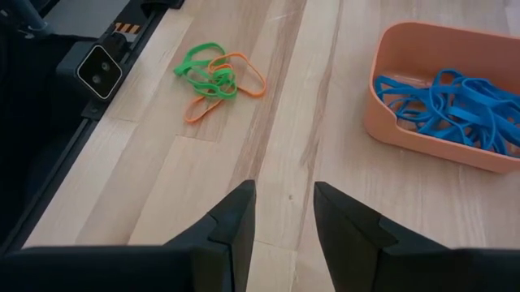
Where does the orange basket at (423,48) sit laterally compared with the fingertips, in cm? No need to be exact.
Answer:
Right by 14 cm
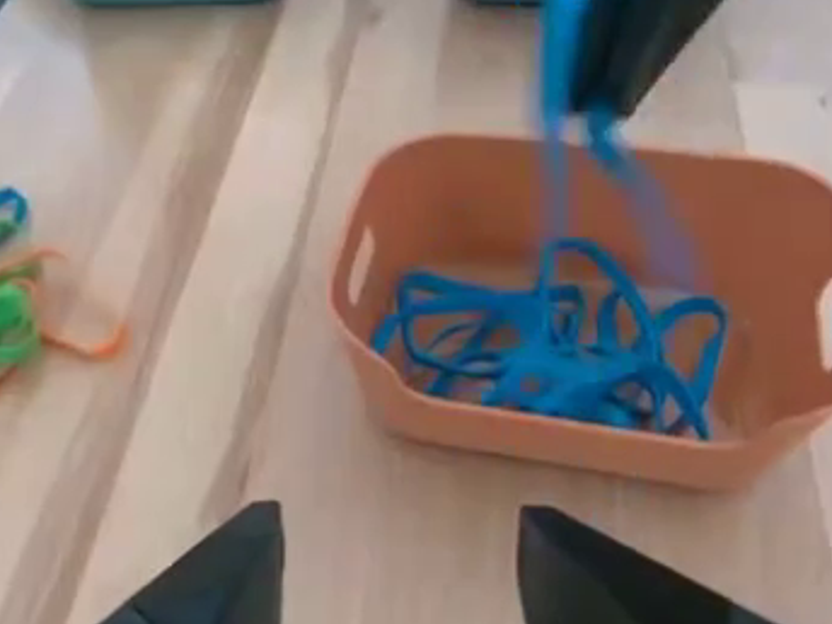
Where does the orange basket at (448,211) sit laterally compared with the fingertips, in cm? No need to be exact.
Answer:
Right by 3 cm
